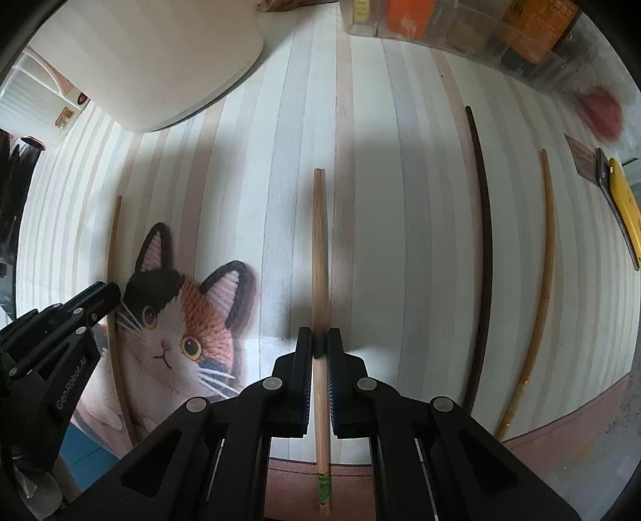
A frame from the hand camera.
Q: Tell me if the spot at pixel (373,284) is beyond 290 millimeters from the camera. Reply YES or NO.
A: NO
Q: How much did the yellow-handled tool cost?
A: The photo doesn't show what it cost, so I can't tell.
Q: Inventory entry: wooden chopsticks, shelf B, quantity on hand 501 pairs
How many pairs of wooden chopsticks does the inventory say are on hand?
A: The inventory lists 501 pairs on hand.
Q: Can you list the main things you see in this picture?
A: Black gripper, sticks, striped cat mat, white container, clear bin, yellow-handled tool
Q: Check whether the distance from the camera to the spot at pixel (310,479) is below 97 millimeters. Reply YES or NO.
A: NO
Q: Give me the depth of the light chopstick @ (319,257). [millimetres]
A: 134
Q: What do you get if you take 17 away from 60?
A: It's 43
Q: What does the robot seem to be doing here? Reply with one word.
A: Grasping
